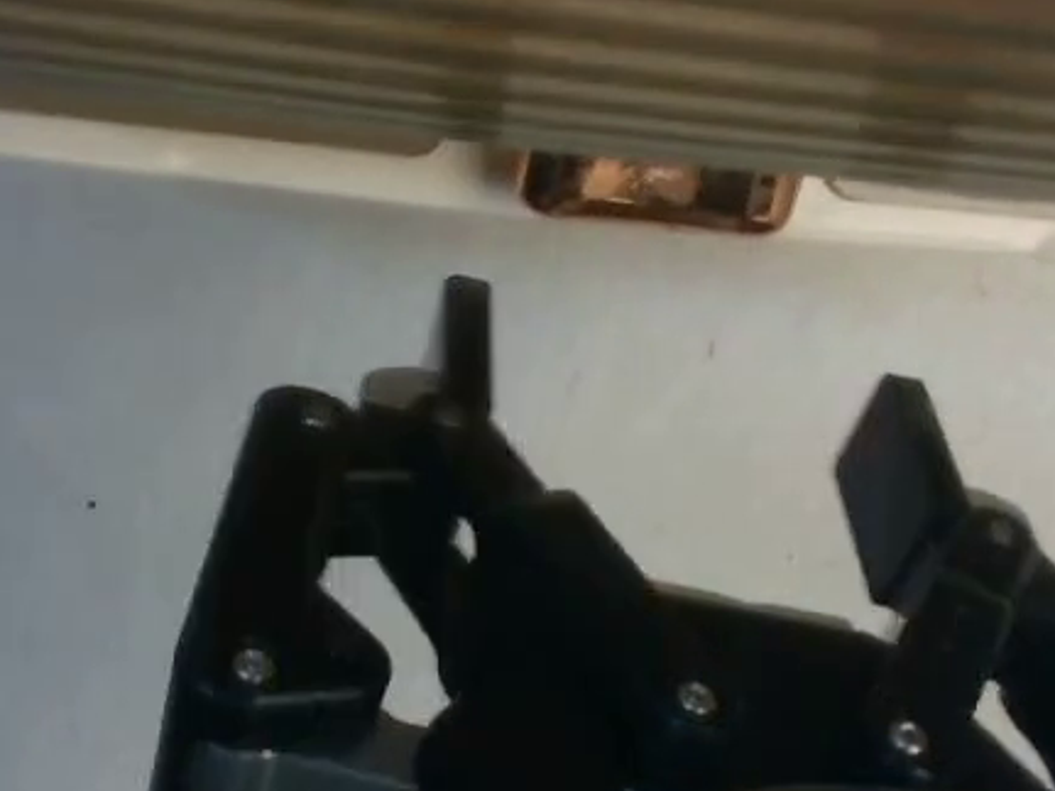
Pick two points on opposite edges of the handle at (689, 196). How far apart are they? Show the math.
Physical size ≈ 7.1 cm
Edge pixels: (516, 181), (792, 206)
Size in the image = sqrt((792 - 516)^2 + (206 - 181)^2) = 277 px
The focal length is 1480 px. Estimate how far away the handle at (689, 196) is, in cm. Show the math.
Distance = focal length * physical size / size in the image = 1480 * 7.1 / 277 = 37.9 cm
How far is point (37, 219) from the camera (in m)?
0.370
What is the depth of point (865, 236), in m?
0.397
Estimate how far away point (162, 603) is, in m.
0.423
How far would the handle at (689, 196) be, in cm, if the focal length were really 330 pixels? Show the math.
Distance = focal length * physical size / size in the image = 330 * 7.1 / 277 = 8.5 cm
